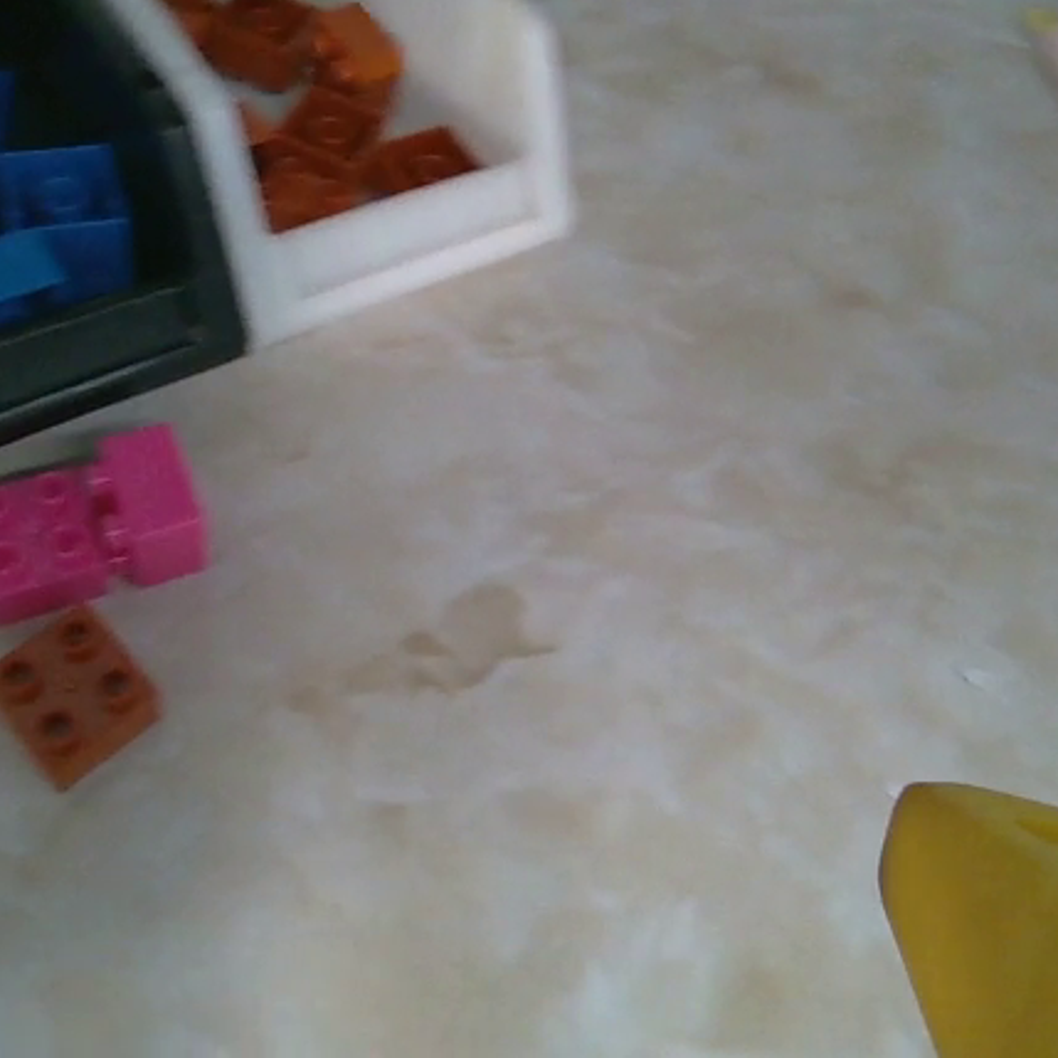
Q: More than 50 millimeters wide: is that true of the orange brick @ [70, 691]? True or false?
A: false
